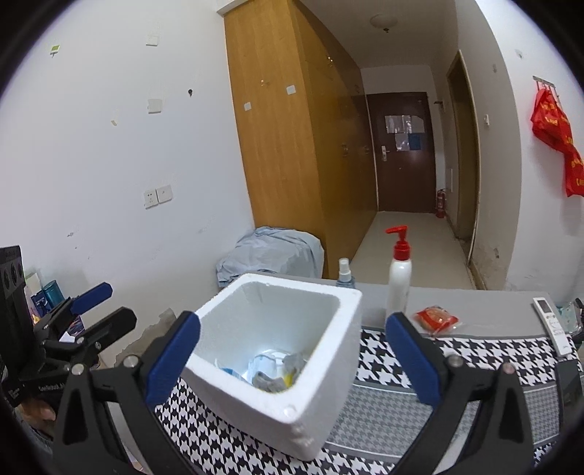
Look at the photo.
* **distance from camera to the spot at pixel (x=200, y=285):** 4.4 feet.
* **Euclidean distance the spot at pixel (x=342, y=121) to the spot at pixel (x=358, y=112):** 3.2 feet.
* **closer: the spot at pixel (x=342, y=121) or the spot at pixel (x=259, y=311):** The spot at pixel (x=259, y=311).
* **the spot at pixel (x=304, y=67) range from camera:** 3.6 feet.
